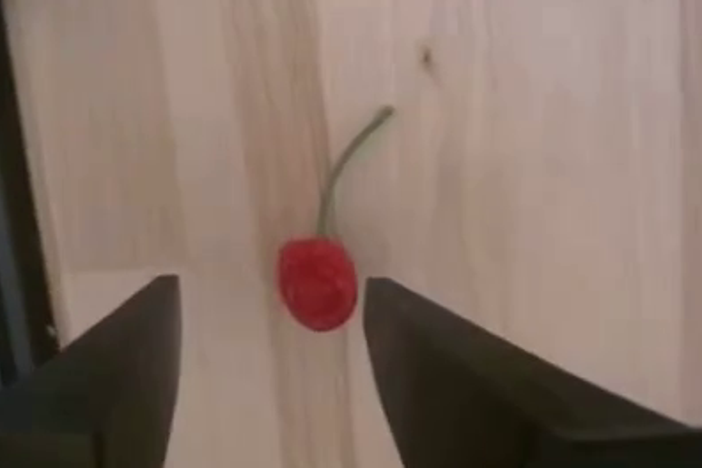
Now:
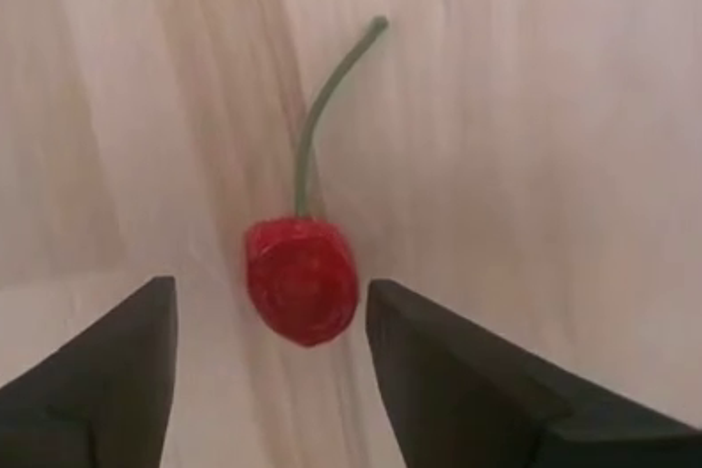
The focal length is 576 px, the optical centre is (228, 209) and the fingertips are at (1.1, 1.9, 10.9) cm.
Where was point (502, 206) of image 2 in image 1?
[464, 237]
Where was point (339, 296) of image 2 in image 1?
[344, 297]
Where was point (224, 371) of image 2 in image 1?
[253, 347]
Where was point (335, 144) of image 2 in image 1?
[349, 189]
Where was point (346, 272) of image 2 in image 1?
[351, 279]
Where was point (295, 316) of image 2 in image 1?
[310, 309]
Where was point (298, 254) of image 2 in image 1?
[317, 265]
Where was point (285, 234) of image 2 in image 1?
[308, 250]
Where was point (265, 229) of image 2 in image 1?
[294, 246]
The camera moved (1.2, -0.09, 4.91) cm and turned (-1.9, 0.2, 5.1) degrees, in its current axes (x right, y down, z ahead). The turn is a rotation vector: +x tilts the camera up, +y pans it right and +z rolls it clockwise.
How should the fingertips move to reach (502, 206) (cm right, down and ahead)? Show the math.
In image 1: (464, 237)
Lens distortion: small
With the camera's turn undone = (464, 237) rotated by (1.9, -0.2, -5.1) degrees = (462, 197)
Shift in x = 462 − 502 = -40 px
Pixels from centre = 462 − 228 = 234 px
Depth = (focal length × move right − pixels from centre × move ahead) ÷ shift = (576 × 1.2 − 234 × 4.91) ÷ (-40) = (691.2 − 1148.94) ÷ (-40) = -457.74 ÷ (-40) = 11.4 cm
Right of the camera = (x − centre x) × depth ÷ focal length = (502 − 228) × 11.4 ÷ 576 = 5.4 cm
Down from the camera = (y − centre y) × depth ÷ focal length = (206 − 209) × 11.4 ÷ 576 = -0.1 cm
Offset = (right, down, depth) − fingertips = (5.4, -0.1, 11.4) − (1.1, 1.9, 10.9) = (4.3, -2.0, 0.5) cm
Would the fingertips close on that exact spot? maybe
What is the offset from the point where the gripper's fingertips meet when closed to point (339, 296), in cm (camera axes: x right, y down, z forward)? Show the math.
In image 1: (344, 297)
Lens distortion: small
With the camera's turn undone = (344, 297) rotated by (1.9, -0.2, -5.1) degrees = (348, 267)
Shift in y = 267 − 296 = -29 px
Pixels from centre = 267 − 209 = 58 px
Depth = (focal length × move down − pixels from centre × move ahead) ÷ shift = (576 × (-0.09) − 58 × 4.91) ÷ (-29) = (-51.84 − 284.78) ÷ (-29) = -336.62 ÷ (-29) = 11.6 cm
Right of the camera = (x − centre x) × depth ÷ focal length = (339 − 228) × 11.6 ÷ 576 = 2.2 cm
Down from the camera = (y − centre y) × depth ÷ focal length = (296 − 209) × 11.6 ÷ 576 = 1.8 cm
Offset = (right, down, depth) − fingertips = (2.2, 1.8, 11.6) − (1.1, 1.9, 10.9) = (1.1, -0.1, 0.7) cm
Would the fingertips close on that exact spot? maybe
